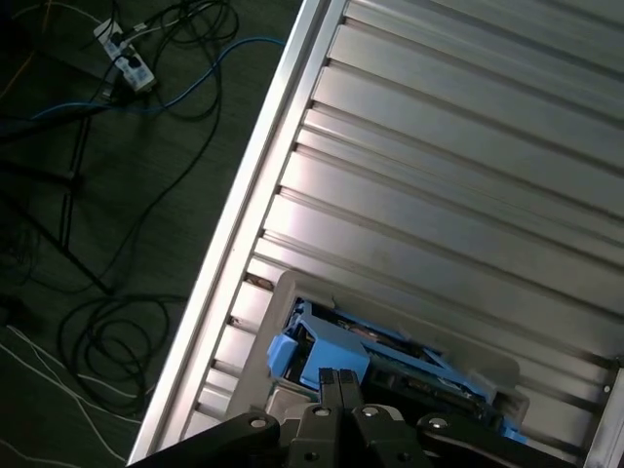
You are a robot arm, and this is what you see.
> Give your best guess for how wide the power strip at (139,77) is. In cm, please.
About 7.3cm.
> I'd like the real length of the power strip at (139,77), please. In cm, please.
About 23.8cm.
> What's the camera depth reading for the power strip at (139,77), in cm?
About 114.2cm.
